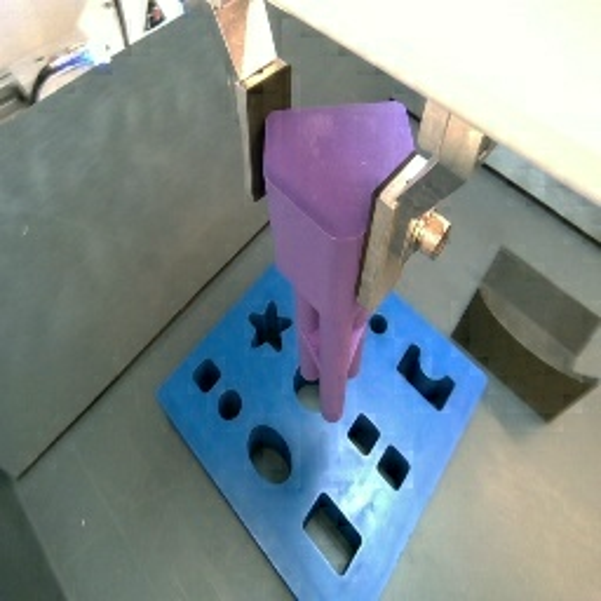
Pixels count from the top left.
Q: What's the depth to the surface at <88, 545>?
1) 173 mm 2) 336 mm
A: 2)
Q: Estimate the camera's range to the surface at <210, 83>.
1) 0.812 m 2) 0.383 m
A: 2)
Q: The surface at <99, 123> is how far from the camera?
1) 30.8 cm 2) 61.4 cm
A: 1)
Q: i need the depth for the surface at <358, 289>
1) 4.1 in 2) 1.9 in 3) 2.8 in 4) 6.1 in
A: 4)
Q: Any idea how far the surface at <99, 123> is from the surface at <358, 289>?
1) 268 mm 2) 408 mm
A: 1)
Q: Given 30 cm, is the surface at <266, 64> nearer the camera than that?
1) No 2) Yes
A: 2)
